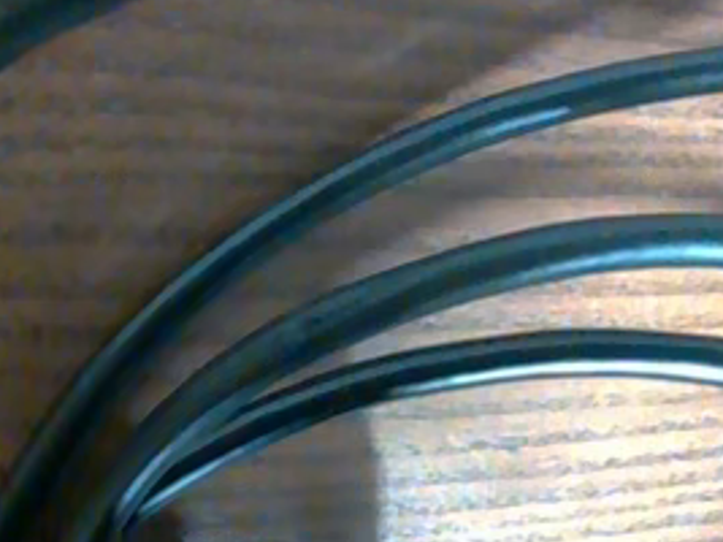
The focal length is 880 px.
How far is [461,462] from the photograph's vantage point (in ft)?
0.347

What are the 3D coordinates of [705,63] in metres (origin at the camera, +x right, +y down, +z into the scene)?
(0.037, -0.023, 0.102)

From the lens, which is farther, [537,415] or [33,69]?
[537,415]

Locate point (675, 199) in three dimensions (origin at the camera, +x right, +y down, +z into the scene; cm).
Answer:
(3.7, -0.8, 11.1)

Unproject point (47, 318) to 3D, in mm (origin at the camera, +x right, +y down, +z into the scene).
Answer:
(-30, 5, 82)

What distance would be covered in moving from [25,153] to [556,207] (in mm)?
58

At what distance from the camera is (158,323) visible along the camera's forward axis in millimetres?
85

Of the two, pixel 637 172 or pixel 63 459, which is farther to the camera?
pixel 637 172

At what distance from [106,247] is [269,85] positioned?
0.022 metres

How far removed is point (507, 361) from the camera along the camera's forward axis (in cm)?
9.8

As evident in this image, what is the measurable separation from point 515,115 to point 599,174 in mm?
17

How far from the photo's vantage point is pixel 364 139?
0.303 ft

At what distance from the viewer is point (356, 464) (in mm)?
100

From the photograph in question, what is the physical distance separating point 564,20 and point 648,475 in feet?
0.195

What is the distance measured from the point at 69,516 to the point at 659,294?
75 mm

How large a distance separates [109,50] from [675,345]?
0.070 meters

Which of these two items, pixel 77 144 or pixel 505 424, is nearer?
pixel 77 144

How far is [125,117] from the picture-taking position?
82 mm

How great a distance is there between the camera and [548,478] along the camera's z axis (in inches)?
4.40

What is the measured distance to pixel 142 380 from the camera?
0.288 ft

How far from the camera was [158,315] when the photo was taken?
0.085 meters
